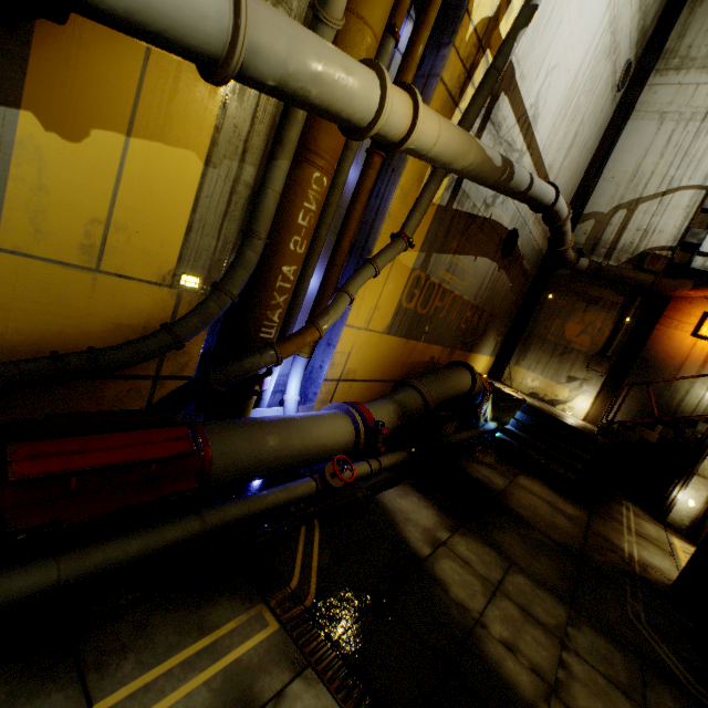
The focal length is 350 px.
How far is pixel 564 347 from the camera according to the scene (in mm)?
12445

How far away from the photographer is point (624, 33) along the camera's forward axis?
981 cm

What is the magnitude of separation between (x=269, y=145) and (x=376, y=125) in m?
1.71

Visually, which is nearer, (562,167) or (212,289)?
(212,289)

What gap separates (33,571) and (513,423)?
10462 mm

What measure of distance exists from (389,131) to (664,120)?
13.3 metres

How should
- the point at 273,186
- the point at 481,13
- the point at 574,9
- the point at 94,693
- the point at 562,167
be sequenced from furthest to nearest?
the point at 562,167, the point at 574,9, the point at 481,13, the point at 273,186, the point at 94,693

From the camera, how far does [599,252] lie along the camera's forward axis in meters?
12.0

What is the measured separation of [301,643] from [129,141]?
4.33 metres

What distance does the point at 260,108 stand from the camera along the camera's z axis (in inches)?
144

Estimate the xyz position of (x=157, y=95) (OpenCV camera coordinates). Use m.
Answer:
(-1.67, -2.20, 3.01)

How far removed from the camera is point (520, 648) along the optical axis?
3.52m

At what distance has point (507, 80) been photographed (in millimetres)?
6648

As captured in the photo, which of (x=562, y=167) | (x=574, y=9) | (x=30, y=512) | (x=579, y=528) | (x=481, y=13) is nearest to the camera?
(x=30, y=512)

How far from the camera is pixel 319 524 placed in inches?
162

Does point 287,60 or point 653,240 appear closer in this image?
point 287,60

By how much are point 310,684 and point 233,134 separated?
15.7 ft

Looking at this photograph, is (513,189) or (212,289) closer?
(212,289)

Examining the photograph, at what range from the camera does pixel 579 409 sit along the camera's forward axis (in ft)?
39.6

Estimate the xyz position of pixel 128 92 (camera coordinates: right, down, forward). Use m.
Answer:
(-1.83, -2.12, 2.87)

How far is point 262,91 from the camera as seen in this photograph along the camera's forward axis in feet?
8.72

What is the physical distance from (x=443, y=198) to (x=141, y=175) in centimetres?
523

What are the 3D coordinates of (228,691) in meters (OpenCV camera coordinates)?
(-0.82, 2.20, 2.30)
